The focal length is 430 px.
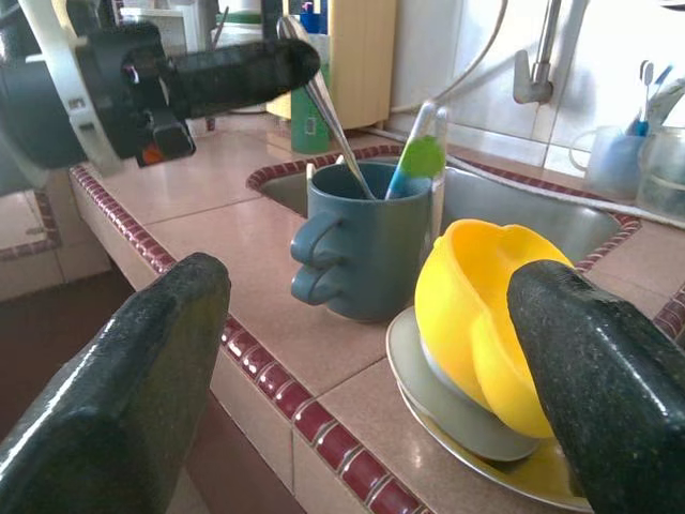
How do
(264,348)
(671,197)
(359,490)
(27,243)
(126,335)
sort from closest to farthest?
(126,335)
(359,490)
(264,348)
(671,197)
(27,243)

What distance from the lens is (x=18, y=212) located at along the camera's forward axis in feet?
2.116

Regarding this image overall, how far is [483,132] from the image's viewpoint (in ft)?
2.384

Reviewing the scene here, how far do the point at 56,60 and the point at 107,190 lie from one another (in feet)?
1.294

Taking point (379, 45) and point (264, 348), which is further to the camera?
point (379, 45)

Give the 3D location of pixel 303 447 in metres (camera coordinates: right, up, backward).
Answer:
(-0.020, -0.103, -0.226)

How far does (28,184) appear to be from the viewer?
7.46 inches

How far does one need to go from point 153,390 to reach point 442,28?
2.634 feet

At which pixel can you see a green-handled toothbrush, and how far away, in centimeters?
(419,155), 27.2 centimeters

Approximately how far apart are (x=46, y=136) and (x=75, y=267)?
21.91 inches

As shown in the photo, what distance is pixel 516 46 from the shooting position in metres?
0.646

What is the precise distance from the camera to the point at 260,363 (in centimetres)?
26.5

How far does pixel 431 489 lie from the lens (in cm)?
19.3

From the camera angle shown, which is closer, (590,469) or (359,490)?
(590,469)

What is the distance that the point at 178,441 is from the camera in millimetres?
69

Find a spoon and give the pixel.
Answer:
(328, 101)

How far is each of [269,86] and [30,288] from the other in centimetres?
61.7

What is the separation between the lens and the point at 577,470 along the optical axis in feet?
0.237

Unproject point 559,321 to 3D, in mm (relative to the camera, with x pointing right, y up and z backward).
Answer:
(38, -12, -76)
